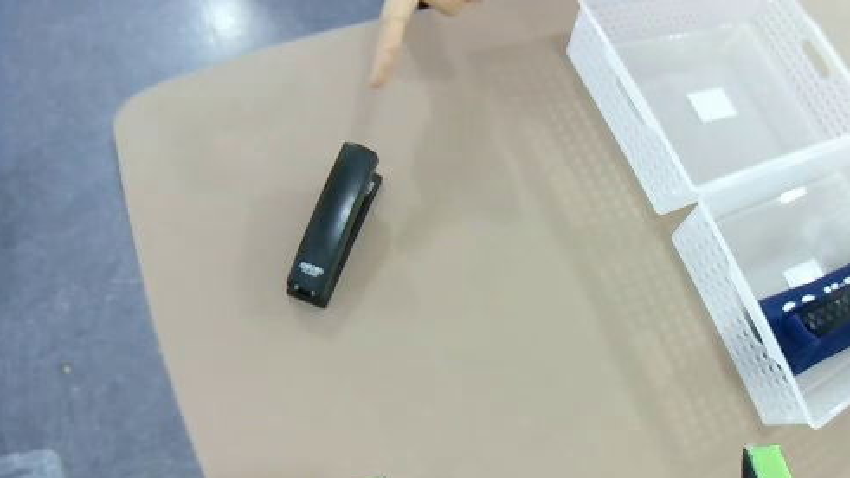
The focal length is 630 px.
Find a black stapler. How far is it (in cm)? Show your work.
Location: (354, 182)
Edges: (302, 298), (367, 149)
Apparent span = √((367 − 302)² + (298 − 149)²) = 163 px
Actual span ≈ 11.9 cm
Depth = focal length × actual span ÷ apparent span = 630 × 11.9 ÷ 163 = 46.0 cm
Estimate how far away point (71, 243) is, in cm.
123.5
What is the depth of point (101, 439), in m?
1.13
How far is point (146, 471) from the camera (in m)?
1.14
